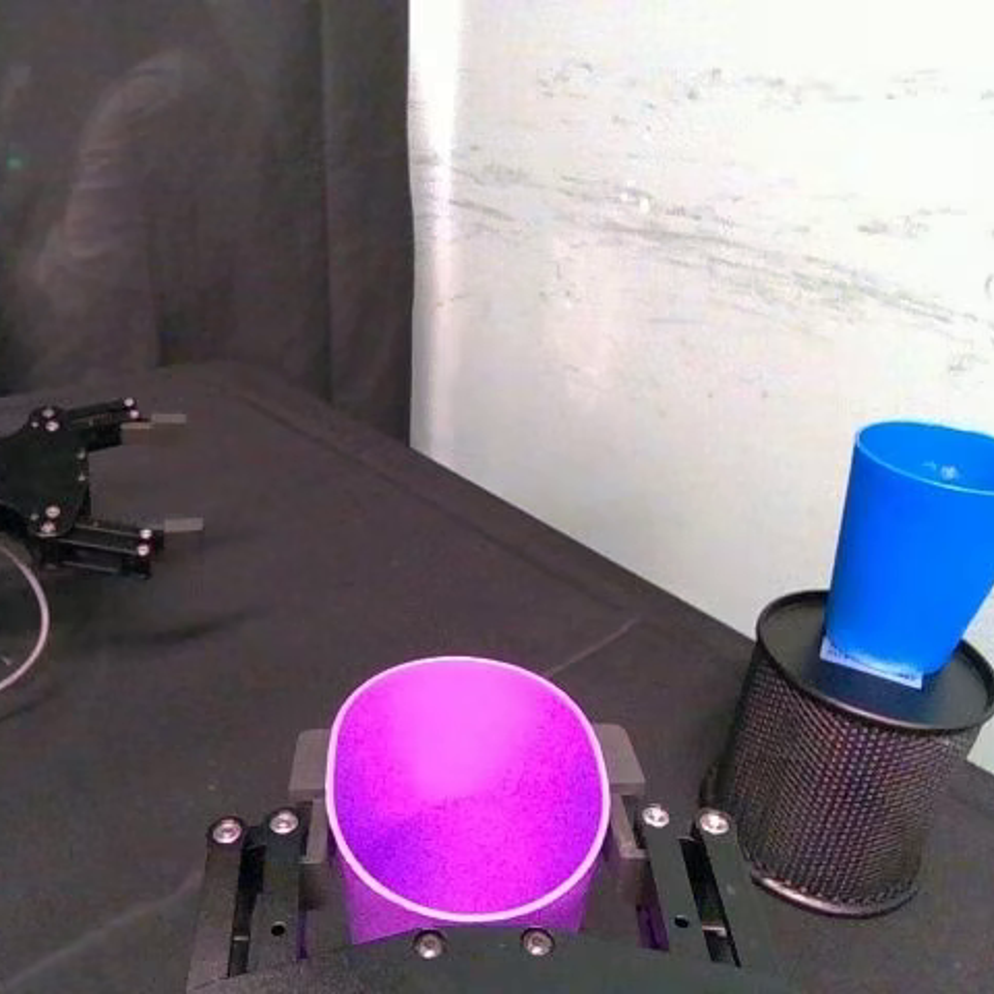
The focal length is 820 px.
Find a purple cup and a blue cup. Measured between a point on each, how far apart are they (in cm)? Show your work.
Purple cup: at (466, 771), depth ≈ 17.2 cm
Blue cup: at (945, 502), depth ≈ 26.3 cm
Difference across the image ≈ 17.2 cm
Depth difference = 26.3 − 17.2 = 9.1 cm
Distance = √(difference across the image² + depth difference²) = √(17.2² + 9.1²) = 19.5 cm
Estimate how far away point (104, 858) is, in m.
0.333
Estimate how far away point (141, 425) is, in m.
0.435
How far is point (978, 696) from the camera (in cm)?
29.1
